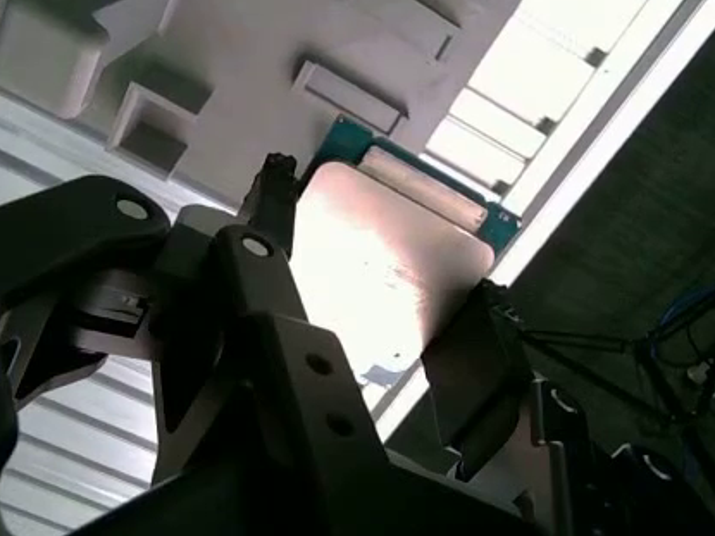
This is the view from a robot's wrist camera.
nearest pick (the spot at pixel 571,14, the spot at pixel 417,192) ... the spot at pixel 417,192
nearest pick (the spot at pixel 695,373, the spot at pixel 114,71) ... the spot at pixel 114,71
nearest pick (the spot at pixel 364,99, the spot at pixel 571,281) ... the spot at pixel 364,99
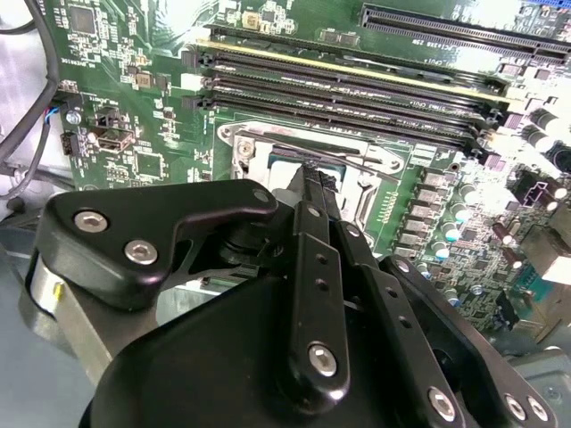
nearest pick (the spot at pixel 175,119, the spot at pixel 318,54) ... the spot at pixel 318,54
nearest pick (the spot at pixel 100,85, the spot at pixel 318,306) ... the spot at pixel 318,306
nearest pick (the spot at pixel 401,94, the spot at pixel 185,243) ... the spot at pixel 185,243
